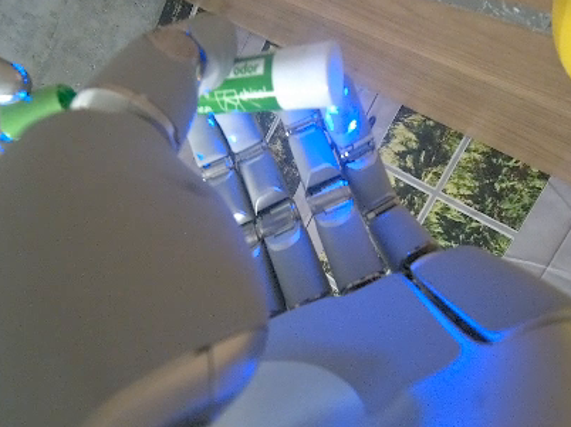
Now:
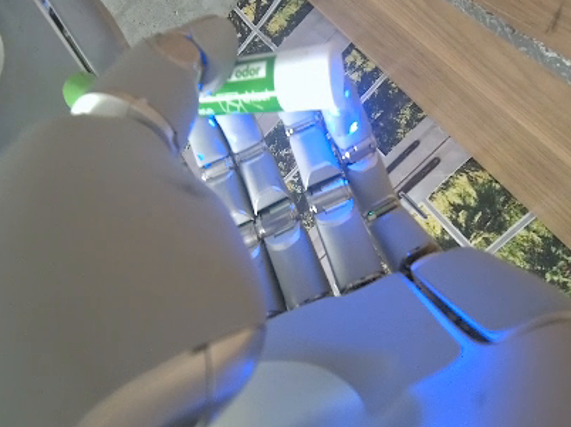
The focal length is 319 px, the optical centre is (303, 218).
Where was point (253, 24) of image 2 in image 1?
hidden
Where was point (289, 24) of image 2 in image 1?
hidden
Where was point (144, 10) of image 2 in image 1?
[60, 74]
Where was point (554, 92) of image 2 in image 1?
[433, 14]
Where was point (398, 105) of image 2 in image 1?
hidden
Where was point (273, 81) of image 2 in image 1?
moved
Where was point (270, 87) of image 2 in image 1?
moved
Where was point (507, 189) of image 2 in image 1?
[440, 122]
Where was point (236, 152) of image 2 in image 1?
moved
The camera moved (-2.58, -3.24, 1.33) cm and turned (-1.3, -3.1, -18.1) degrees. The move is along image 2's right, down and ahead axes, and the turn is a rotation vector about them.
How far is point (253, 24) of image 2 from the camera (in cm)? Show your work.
In image 1: hidden, so can't triangulate
Depth: about 82.9 cm
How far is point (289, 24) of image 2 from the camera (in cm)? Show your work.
In image 1: hidden, so can't triangulate
Depth: about 76.6 cm
